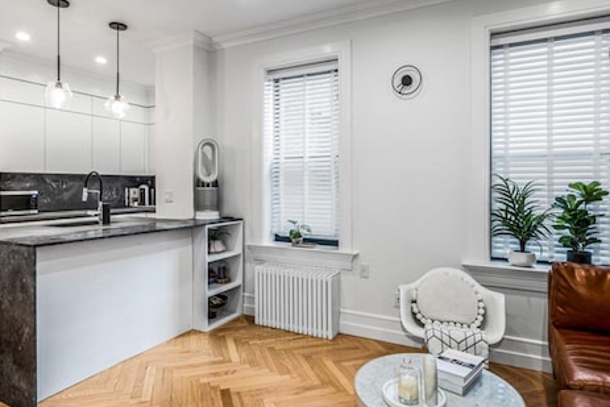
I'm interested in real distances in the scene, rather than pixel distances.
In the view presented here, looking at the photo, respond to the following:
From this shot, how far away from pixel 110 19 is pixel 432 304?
356cm

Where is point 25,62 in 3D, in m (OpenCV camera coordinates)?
(-3.18, -1.61, 4.58)

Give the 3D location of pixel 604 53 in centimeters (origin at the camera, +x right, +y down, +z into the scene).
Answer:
(200, -100, 270)

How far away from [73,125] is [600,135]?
542cm

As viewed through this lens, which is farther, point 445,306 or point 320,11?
point 320,11

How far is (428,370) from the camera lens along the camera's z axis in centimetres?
168

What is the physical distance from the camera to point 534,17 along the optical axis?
278cm

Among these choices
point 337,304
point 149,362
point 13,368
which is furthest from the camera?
point 337,304

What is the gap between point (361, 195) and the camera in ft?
11.3

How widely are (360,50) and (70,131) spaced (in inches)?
148

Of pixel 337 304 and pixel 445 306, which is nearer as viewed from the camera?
pixel 445 306

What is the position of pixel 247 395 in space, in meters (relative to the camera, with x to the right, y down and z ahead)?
(-0.36, 1.18, 2.53)

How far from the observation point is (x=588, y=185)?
261cm

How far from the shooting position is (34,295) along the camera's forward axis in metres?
2.29

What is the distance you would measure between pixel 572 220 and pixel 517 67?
3.79 ft

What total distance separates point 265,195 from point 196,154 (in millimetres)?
777

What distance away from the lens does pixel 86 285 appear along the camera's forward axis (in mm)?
2684

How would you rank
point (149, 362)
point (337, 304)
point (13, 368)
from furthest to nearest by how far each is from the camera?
point (337, 304) > point (149, 362) > point (13, 368)

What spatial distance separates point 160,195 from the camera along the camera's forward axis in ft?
13.7

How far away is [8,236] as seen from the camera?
2719 mm

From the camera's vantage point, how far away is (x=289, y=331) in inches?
142

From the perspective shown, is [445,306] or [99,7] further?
[99,7]

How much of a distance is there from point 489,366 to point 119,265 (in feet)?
9.01
